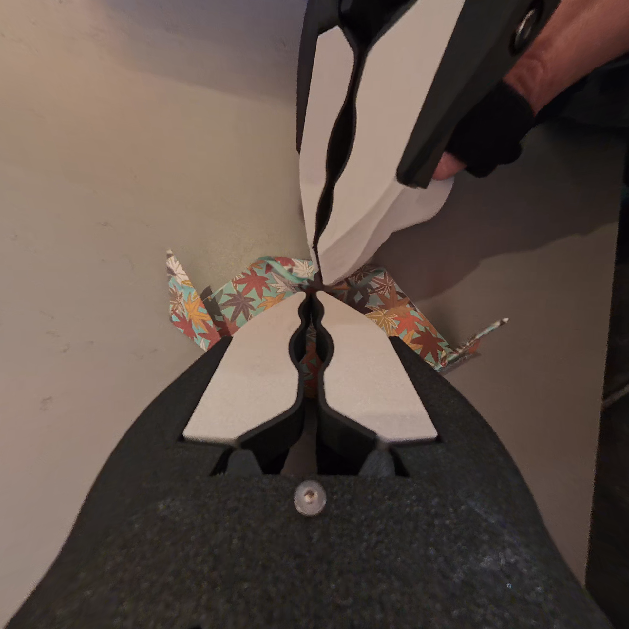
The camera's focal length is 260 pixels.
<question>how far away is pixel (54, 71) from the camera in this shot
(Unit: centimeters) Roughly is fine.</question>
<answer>roughly 17cm</answer>
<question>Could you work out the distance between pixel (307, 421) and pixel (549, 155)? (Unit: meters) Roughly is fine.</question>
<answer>roughly 0.22m</answer>
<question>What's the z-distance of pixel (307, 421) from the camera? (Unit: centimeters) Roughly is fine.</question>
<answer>roughly 14cm</answer>
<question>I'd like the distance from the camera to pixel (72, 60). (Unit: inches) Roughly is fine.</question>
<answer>roughly 7in</answer>
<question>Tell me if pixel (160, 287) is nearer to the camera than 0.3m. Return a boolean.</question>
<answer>true</answer>
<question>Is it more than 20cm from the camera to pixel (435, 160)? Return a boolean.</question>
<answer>false</answer>
